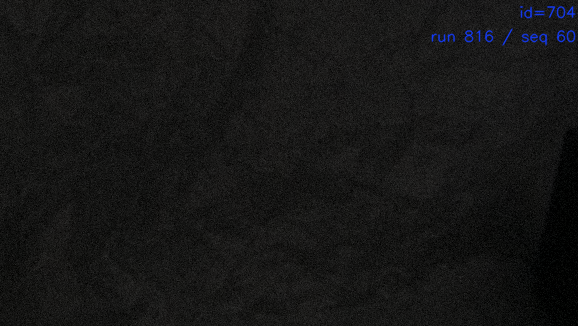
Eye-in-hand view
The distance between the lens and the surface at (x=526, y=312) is 9.9 centimeters.
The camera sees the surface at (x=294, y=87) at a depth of 11.3 centimeters.
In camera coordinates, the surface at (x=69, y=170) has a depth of 10.0 centimeters.
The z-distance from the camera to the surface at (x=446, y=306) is 10.4 centimeters.
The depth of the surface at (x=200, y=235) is 10.0 centimeters.
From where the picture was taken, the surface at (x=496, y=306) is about 10.5 centimeters away.
